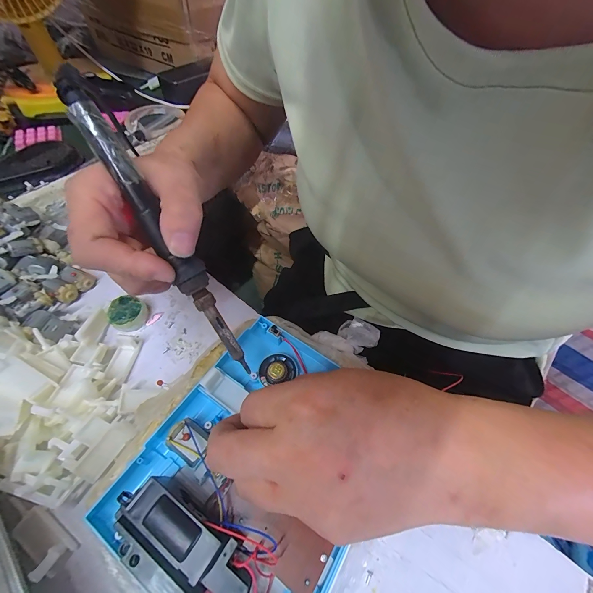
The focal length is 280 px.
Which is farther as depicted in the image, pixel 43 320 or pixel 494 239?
pixel 43 320

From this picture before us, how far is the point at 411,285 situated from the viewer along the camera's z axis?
8.62 inches

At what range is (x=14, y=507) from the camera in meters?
0.19

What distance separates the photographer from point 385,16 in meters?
0.15

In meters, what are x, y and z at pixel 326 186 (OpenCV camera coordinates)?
(0.023, -0.087, 0.224)

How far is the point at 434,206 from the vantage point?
17.7 centimetres

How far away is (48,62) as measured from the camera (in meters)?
0.49

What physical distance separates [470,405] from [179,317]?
0.821ft

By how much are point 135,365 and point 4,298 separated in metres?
0.14

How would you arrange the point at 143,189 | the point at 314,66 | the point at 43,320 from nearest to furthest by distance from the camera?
the point at 143,189 → the point at 314,66 → the point at 43,320

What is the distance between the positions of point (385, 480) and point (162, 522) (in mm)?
110

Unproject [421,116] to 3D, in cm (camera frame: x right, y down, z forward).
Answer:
(7.0, -10.2, 16.0)

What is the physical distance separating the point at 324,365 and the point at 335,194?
13.6 cm

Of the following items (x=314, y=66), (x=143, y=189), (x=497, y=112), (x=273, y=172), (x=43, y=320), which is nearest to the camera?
(x=497, y=112)

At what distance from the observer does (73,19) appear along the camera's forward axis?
0.60 m

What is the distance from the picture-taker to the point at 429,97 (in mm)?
154

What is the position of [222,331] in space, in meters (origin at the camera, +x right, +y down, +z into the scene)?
(-0.048, 0.023, 0.186)

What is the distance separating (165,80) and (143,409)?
0.54 metres

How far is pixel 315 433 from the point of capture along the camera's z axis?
12.6 centimetres

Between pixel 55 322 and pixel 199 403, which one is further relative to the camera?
pixel 55 322

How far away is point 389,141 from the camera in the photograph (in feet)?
0.59

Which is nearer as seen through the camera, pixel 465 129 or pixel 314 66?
pixel 465 129

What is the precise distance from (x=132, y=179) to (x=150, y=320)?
158mm
